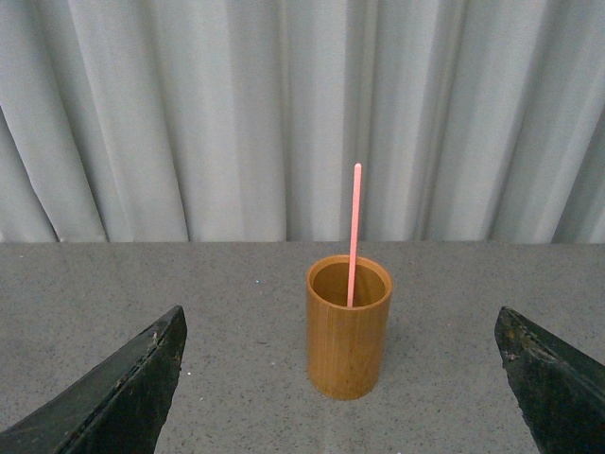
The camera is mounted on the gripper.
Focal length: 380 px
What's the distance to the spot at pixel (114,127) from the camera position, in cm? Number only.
53.8

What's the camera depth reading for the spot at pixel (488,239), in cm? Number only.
68.9

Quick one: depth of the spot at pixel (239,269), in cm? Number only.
58.4

